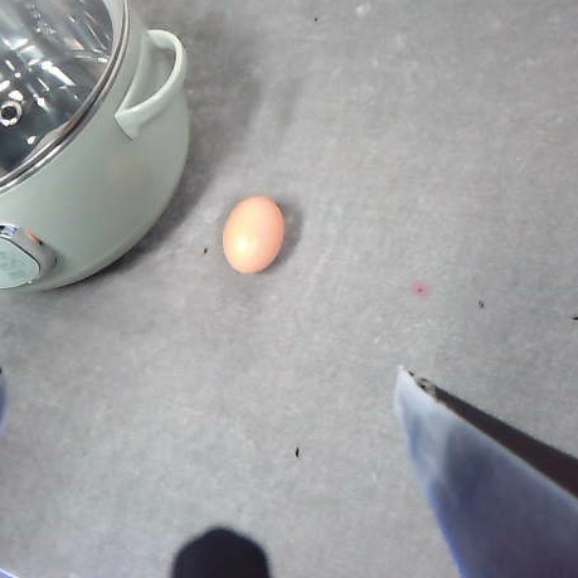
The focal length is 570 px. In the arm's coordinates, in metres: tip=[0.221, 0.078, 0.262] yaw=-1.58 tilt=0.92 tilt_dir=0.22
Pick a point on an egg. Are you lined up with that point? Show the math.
Egg: pixel (253, 234)
Spot straight below the gripper: (333, 528)
Offset right in the picture ≈ -0.032 m
Offset up in the picture ≈ 0.180 m
Picture right, in the arm's axes = (cos(yaw), sin(yaw)) = (cos(-1.58), sin(-1.58)) = (-0.009, -1.000)
Picture up, in the arm's axes = (-sin(yaw), cos(yaw)) = (1.000, -0.009)
Move = offset right × picture right + offset up × picture up = -0.032 × (-0.009, -1.000) + 0.180 × (1.000, -0.009) = (0.180, 0.030) m
New position = tip + move = (0.221, 0.078) + (0.180, 0.030) = (0.401, 0.108) m
Distance to move = √(0.180² + 0.030²) = 0.182 m
Lined up (within 0.02 m)? 0.182 ≥ 0.02, so no
